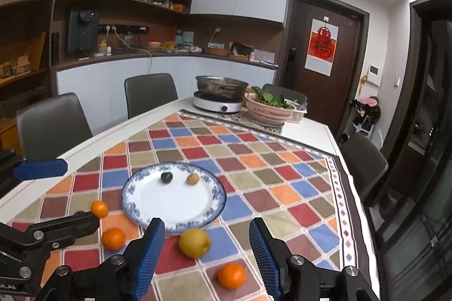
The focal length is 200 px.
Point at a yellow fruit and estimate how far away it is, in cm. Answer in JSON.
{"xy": [194, 242], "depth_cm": 27.6}
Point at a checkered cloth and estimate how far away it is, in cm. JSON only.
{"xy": [267, 172], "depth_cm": 52.7}
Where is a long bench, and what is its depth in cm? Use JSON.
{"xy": [139, 121], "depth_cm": 73.1}
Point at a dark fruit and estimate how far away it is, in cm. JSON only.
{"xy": [166, 178], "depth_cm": 43.0}
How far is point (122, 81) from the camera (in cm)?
117.5
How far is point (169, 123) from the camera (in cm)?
73.9
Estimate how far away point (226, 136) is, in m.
0.69
